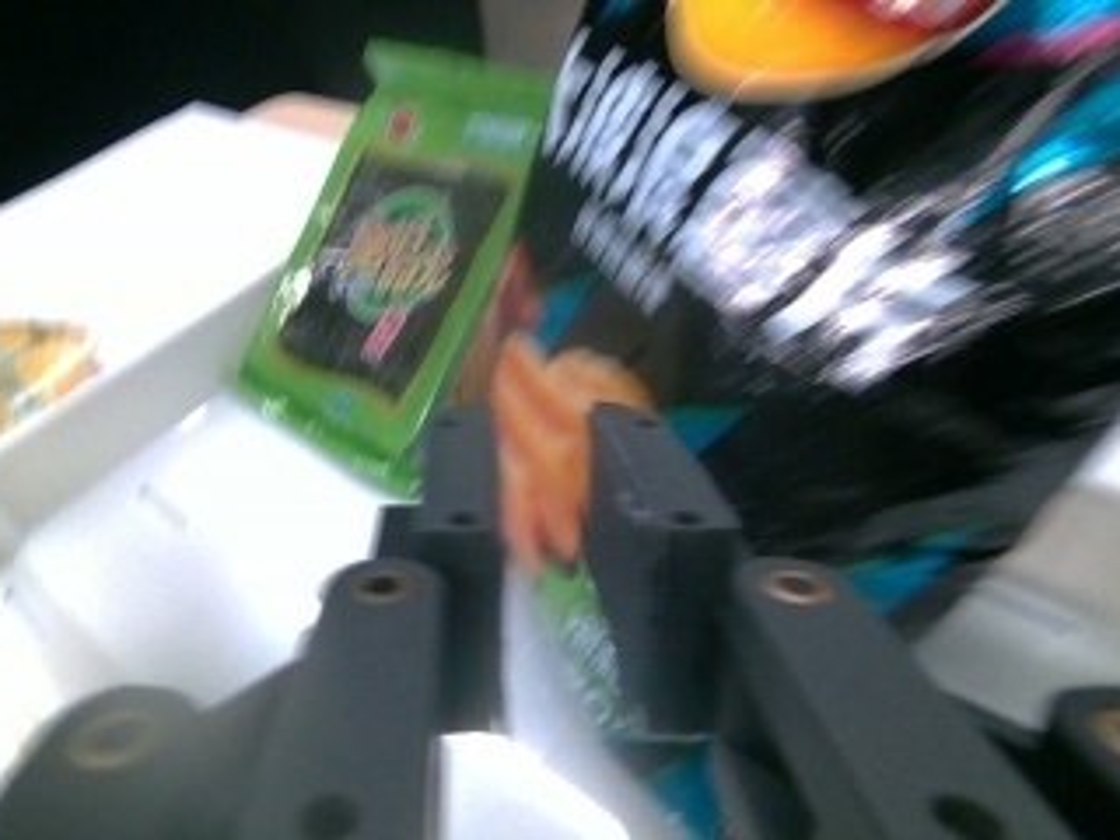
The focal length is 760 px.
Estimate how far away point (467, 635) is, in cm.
7.6
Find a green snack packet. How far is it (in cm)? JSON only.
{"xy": [358, 341], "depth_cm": 28.2}
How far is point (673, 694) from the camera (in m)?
0.073
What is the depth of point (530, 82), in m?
0.264
